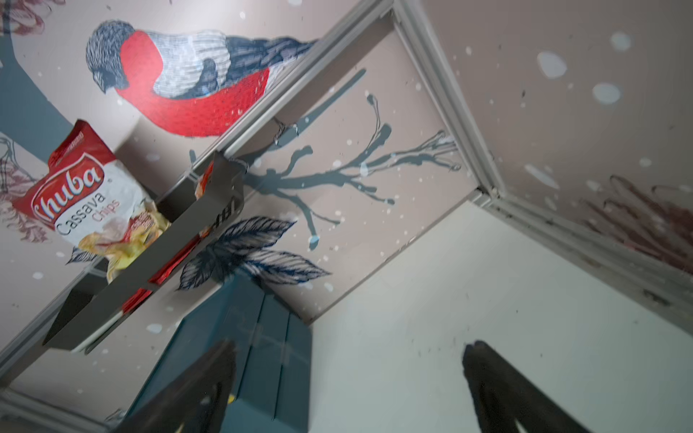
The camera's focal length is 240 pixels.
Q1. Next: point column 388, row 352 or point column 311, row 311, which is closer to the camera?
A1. point column 388, row 352

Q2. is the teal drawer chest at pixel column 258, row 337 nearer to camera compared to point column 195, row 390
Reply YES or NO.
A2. NO.

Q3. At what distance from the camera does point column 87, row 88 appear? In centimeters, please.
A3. 42.7

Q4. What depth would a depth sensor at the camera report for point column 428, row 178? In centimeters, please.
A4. 61.4

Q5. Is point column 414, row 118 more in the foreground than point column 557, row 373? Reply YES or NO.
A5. NO.

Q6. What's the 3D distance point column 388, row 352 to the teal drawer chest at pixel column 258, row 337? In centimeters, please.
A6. 23.8

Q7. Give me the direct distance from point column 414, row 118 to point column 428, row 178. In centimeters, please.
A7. 14.2

